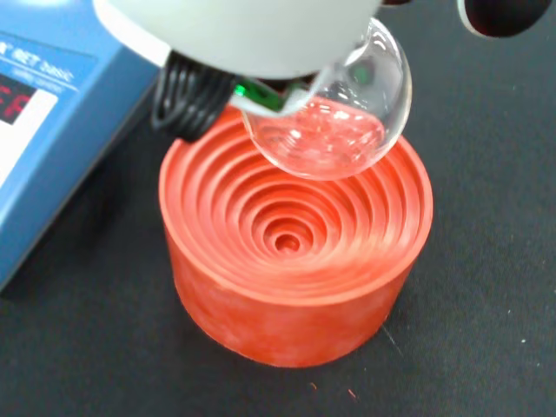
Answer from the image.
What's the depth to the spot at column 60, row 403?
182 mm
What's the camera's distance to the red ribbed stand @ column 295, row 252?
204 mm
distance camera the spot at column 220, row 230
188 mm
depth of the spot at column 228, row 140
201 mm
